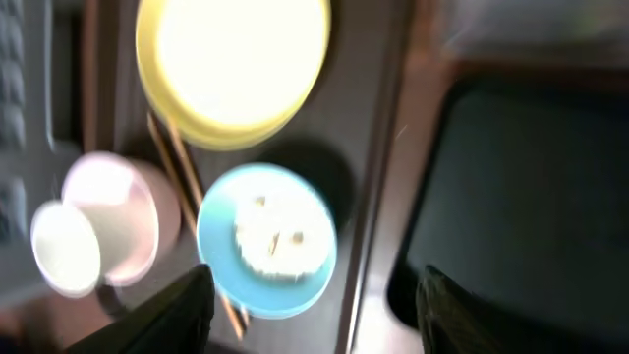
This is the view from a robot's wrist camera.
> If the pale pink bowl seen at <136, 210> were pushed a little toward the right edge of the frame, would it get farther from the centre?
no
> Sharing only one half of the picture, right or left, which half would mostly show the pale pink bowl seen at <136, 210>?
left
